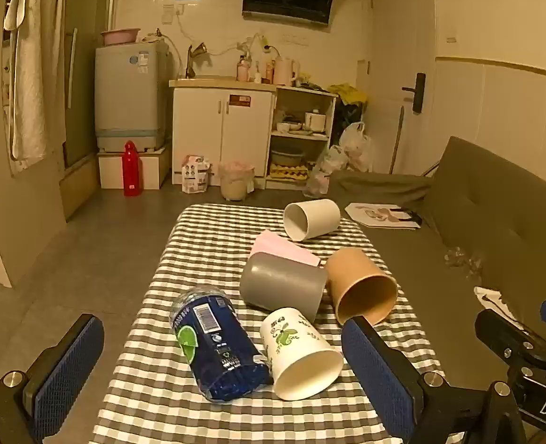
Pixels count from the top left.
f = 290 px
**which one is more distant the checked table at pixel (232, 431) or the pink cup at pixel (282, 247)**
The pink cup sits farther back.

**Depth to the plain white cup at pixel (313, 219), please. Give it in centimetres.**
Estimated at 52.8 centimetres.

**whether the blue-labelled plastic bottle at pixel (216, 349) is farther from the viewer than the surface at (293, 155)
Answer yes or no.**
No

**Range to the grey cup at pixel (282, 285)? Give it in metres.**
Roughly 0.326 metres.

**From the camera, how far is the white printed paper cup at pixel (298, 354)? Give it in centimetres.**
Its depth is about 23.8 centimetres.

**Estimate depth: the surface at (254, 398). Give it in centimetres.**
The camera is 24.9 centimetres from the surface at (254, 398).

